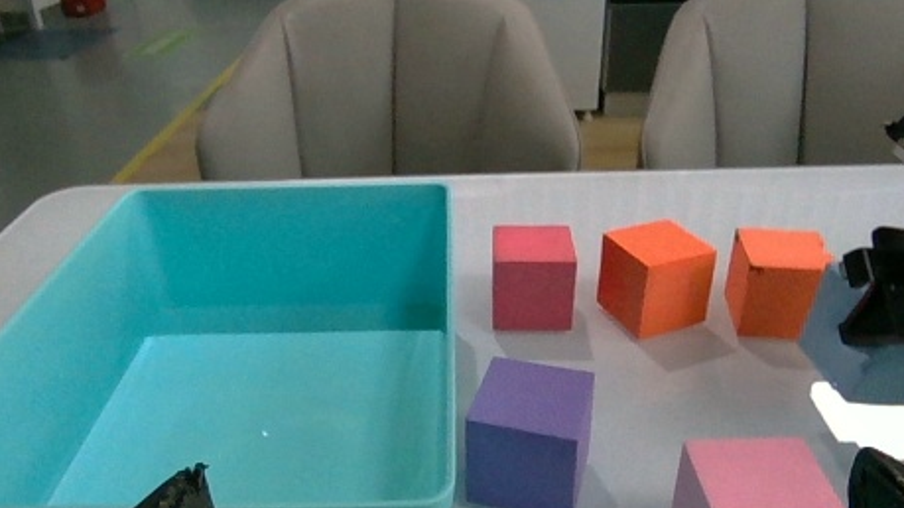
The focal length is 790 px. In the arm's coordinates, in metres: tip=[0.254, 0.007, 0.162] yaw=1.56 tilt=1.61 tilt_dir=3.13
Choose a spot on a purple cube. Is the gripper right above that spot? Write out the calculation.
Purple cube: at (526, 438)
Going straight down, the gripper lands: below the image
Offset right in the image: about 0.041 m
Offset up in the image: about 0.232 m
Image right, in the arm's axes = (cos(yaw), sin(yaw)) = (cos(1.56), sin(1.56)) = (0.011, 1.000)
Image up, in the arm's axes = (-sin(yaw), cos(yaw)) = (-1.000, 0.011)
Move = offset right * image right + offset up * image up = 0.041 * (0.011, 1.000) + 0.232 * (-1.000, 0.011) = (-0.232, 0.044) m
New position = tip + move = (0.254, 0.007) + (-0.232, 0.044) = (0.022, 0.051) m
Length of the move = sqrt((-0.232)^2 + 0.044^2) = 0.236 m
Lined up (within 0.02 m)? 0.236 >= 0.02, so no
